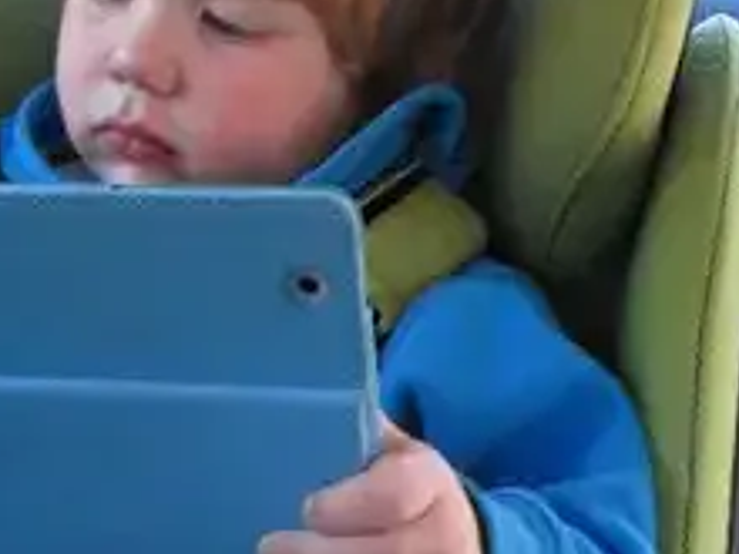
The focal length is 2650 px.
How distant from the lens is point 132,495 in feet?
3.43

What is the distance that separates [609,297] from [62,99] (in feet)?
0.99

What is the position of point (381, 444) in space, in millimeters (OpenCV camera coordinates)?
(5, 65, 1023)

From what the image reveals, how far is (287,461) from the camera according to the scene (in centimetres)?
102

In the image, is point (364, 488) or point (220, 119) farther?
point (220, 119)

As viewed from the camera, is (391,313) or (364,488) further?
(391,313)

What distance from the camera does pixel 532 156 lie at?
134 centimetres

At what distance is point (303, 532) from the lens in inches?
40.5

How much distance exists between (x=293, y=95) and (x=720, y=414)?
268 millimetres

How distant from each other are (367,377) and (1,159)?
526 mm

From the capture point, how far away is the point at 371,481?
1016mm

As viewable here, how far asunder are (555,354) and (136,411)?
30 cm

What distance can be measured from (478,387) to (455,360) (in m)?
0.02

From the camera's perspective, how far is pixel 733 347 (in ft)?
4.18

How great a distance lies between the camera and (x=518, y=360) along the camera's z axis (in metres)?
1.26

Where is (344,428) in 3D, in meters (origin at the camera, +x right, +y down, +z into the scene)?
(-0.01, 0.06, 1.00)

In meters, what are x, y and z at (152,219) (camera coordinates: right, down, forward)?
(-0.08, -0.02, 0.97)

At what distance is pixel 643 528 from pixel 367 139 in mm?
243

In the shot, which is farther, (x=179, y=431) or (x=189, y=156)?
(x=189, y=156)

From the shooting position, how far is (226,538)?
1.05 m

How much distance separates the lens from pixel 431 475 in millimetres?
1040
